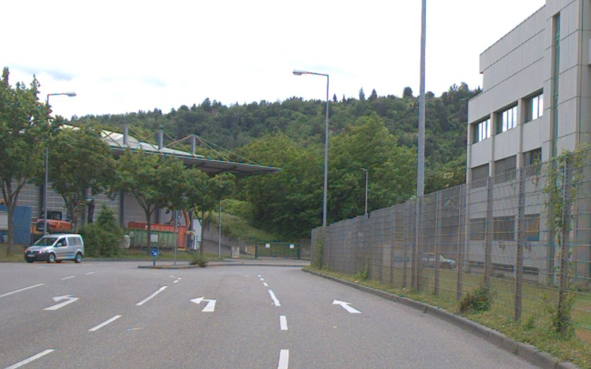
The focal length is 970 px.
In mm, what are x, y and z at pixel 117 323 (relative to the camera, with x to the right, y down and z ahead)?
(-3222, 2435, 18100)

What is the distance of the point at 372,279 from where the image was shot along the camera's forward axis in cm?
3522

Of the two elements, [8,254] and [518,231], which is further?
[8,254]

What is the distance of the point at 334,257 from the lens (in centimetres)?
5070

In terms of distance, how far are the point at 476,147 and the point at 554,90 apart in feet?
70.9

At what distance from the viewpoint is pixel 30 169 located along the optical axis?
70.5 meters

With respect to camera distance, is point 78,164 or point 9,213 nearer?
point 78,164

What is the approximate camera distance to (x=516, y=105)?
6658cm

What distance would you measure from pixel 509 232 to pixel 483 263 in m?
1.95

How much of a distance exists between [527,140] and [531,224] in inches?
1964

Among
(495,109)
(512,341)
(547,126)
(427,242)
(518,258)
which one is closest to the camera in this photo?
(512,341)

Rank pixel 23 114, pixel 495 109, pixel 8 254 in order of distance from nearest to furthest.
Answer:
pixel 23 114 → pixel 495 109 → pixel 8 254

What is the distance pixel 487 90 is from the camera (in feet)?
244

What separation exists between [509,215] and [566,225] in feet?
12.0

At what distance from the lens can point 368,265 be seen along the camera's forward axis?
121 feet

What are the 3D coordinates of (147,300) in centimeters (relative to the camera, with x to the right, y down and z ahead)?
(-363, 276, 2450)

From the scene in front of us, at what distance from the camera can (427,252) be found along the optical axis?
24.9 meters

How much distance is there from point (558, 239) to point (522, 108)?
52682 millimetres

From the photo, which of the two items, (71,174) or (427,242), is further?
(71,174)

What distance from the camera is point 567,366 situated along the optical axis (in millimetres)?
10674

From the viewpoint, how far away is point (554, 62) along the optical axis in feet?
185

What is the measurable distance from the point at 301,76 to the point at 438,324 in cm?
4091

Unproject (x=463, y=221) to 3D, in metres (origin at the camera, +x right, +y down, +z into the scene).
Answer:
(3.63, 0.76, 20.84)
